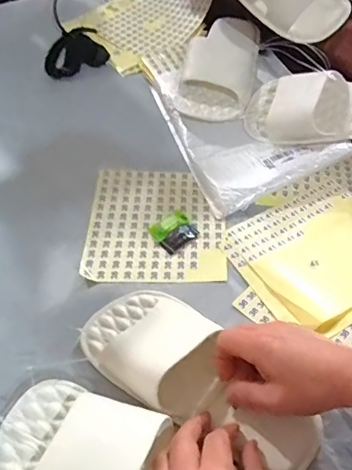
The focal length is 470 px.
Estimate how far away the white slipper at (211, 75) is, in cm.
70.5
